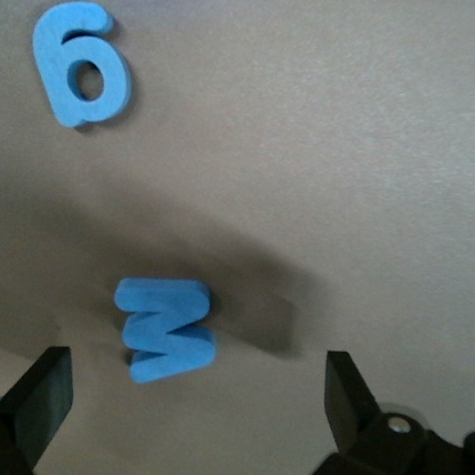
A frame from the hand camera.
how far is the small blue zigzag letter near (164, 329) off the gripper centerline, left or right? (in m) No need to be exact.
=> 0.01 m to the left.
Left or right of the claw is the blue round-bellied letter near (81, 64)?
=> Left.
